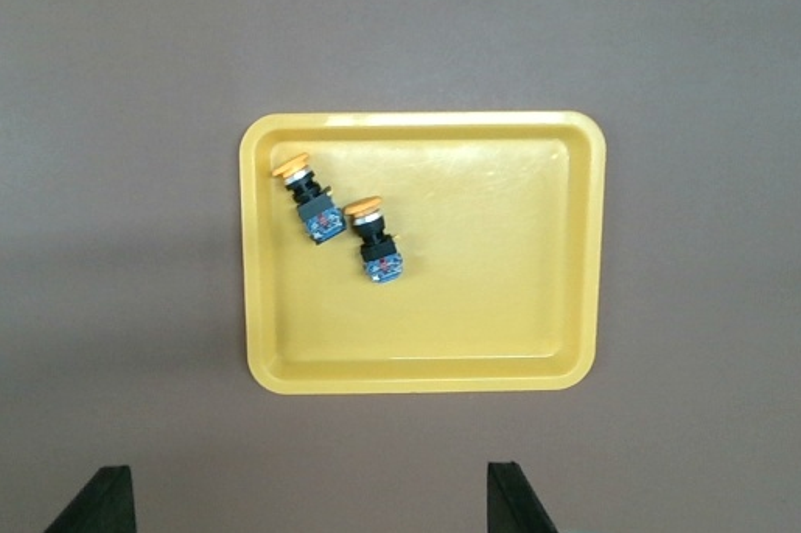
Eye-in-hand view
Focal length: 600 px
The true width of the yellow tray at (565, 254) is 33.4 cm.
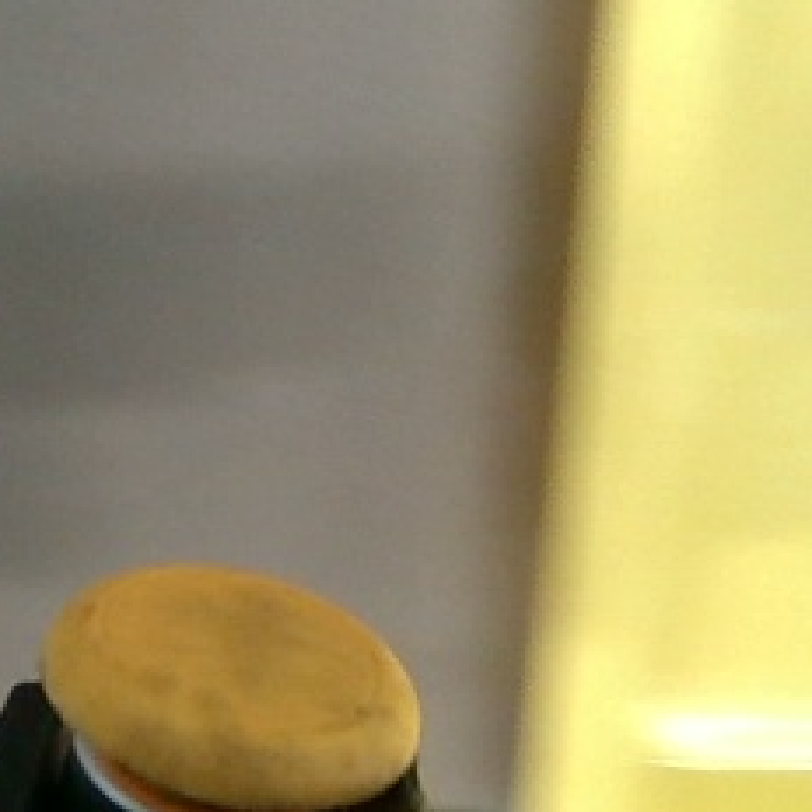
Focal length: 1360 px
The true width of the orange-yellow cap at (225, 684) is 3.8 cm.
